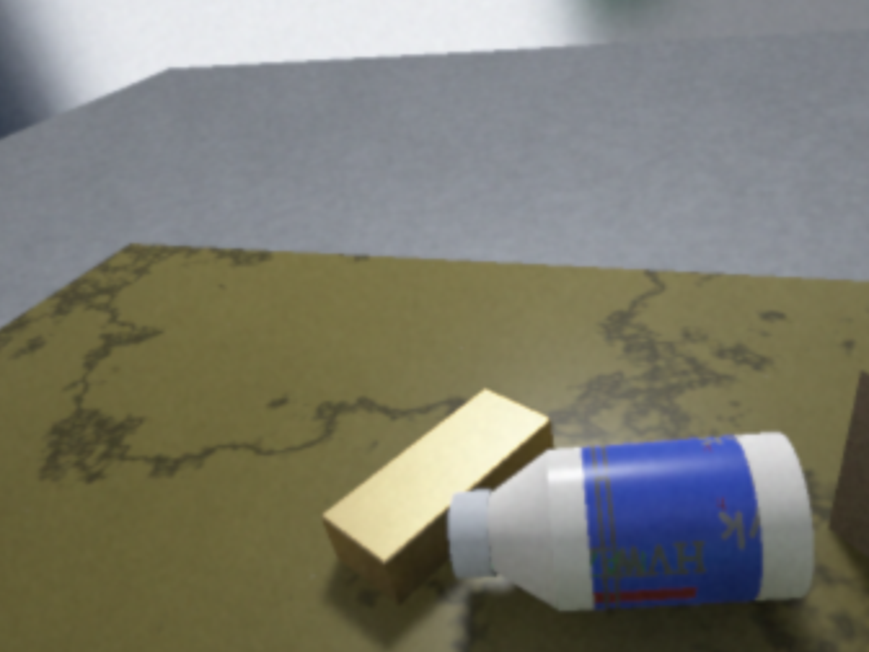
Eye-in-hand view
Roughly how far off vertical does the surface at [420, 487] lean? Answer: 90 degrees.
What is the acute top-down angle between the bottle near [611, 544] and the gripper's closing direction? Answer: 2 degrees.
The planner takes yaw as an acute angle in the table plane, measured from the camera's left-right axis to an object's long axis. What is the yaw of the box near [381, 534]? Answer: 43 degrees.
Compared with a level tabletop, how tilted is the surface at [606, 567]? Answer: 70 degrees.
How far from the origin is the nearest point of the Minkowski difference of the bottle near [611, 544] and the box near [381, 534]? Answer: 0.004 meters.
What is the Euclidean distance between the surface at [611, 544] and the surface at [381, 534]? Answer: 0.088 meters.
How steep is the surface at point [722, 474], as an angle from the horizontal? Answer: 12 degrees.
